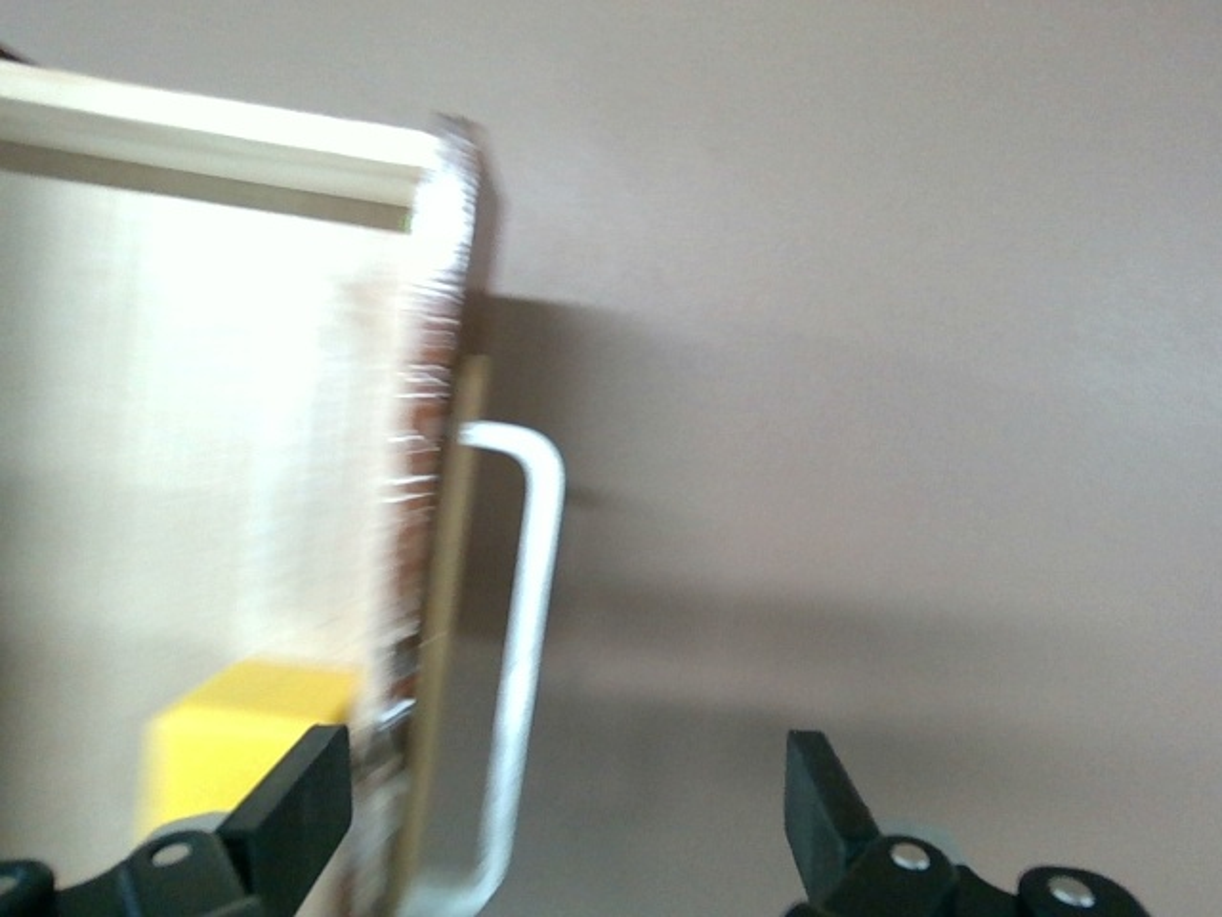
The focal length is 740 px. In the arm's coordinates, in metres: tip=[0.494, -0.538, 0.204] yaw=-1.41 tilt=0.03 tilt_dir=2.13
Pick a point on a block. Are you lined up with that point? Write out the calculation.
Block: at (237, 755)
Going straight down, the gripper lands at: (609, 544)
Error right in the picture ≈ -0.106 m
Error up in the picture ≈ -0.029 m
Picture right, in the arm's axes = (cos(yaw), sin(yaw)) = (cos(-1.41), sin(-1.41)) = (0.160, -0.987)
Picture up, in the arm's axes = (-sin(yaw), cos(yaw)) = (0.987, 0.160)
Move = error right × picture right + error up × picture up = -0.106 × (0.160, -0.987) + (-0.029) × (0.987, 0.160) = (-0.046, 0.100) m
Target = tip + move = (0.494, -0.538) + (-0.046, 0.100) = (0.448, -0.438) m
Length of the move = √((-0.046)² + 0.100²) = 0.110 m
Lined up (within 0.02 m)? 0.110 ≥ 0.02, so no
